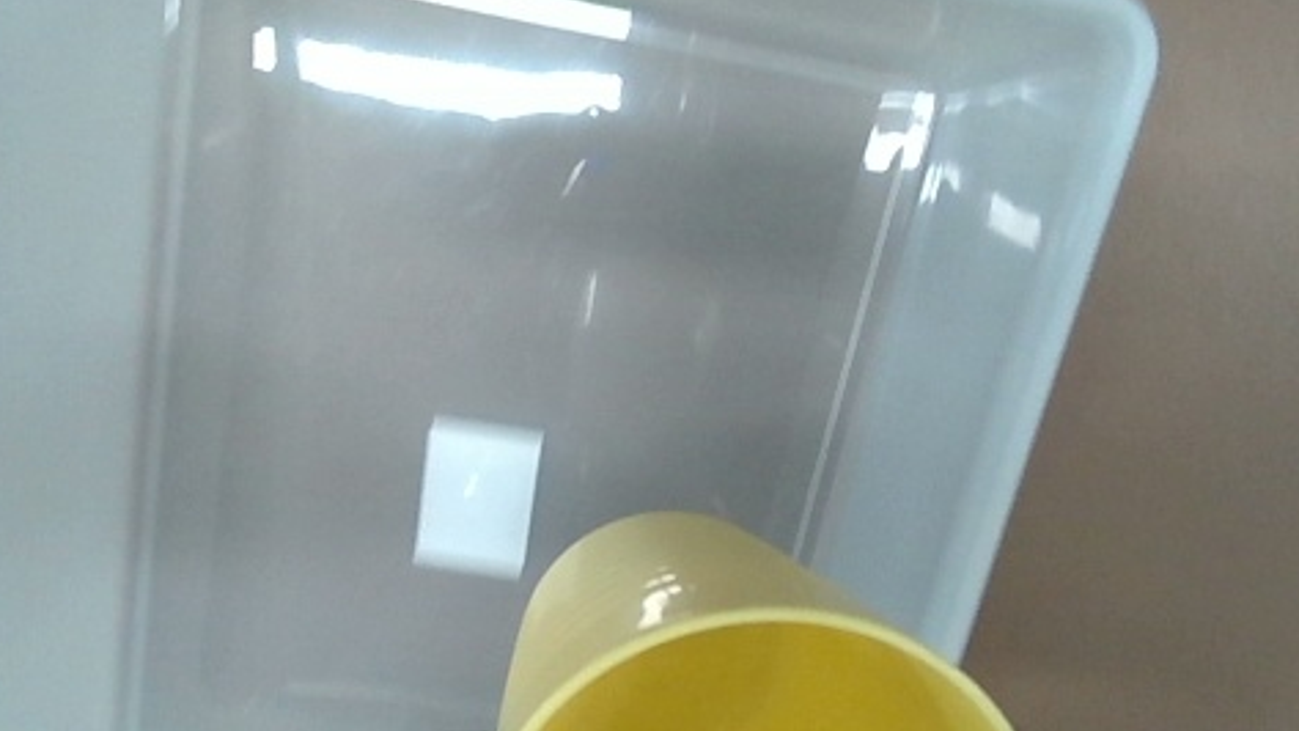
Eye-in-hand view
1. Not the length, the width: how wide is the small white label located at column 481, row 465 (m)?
around 0.034 m
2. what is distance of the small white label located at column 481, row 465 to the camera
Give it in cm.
around 33.6 cm
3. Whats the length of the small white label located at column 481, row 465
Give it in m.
around 0.048 m
